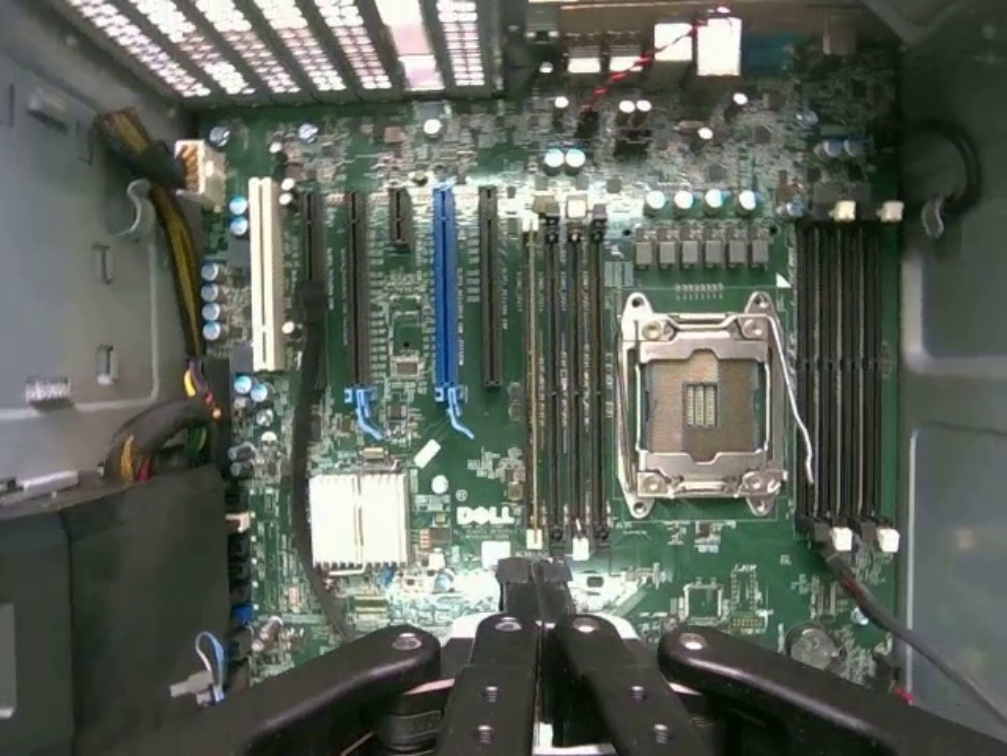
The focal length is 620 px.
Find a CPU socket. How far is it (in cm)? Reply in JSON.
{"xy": [700, 408], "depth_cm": 28.5}
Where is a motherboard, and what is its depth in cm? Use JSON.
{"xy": [614, 322], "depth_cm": 28.6}
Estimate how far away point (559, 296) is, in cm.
28.2
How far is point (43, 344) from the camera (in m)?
0.204
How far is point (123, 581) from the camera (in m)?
0.203
